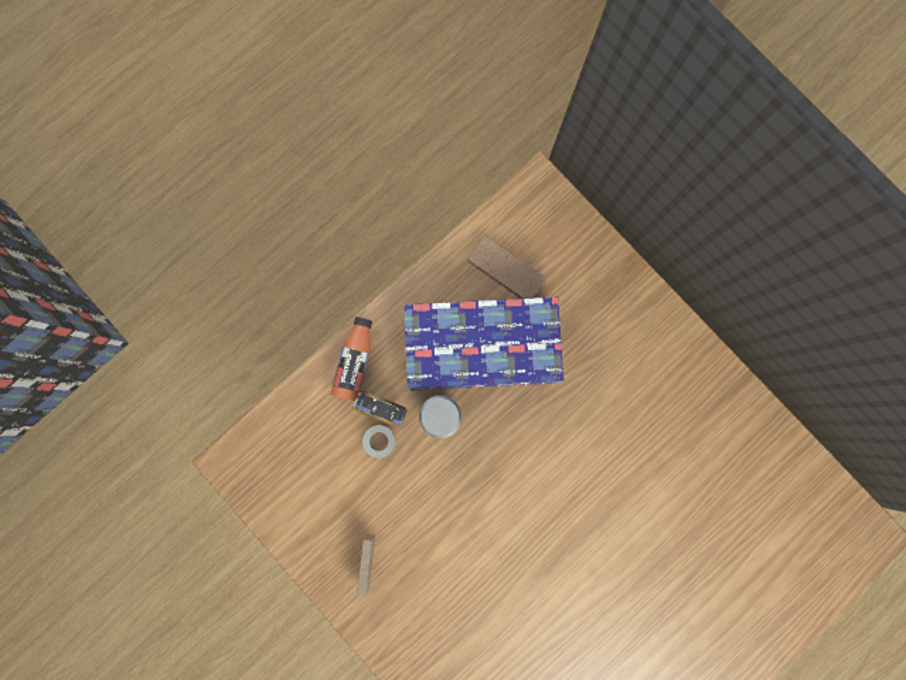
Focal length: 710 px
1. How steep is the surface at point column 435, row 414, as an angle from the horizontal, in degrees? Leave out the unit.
0
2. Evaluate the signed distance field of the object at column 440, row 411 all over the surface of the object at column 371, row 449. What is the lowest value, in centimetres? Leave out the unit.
5.2
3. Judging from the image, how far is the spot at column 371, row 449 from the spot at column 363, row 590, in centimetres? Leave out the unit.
22.2
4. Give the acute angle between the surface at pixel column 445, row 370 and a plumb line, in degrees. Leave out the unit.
90
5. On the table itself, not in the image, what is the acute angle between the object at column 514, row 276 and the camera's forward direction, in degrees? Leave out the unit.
55
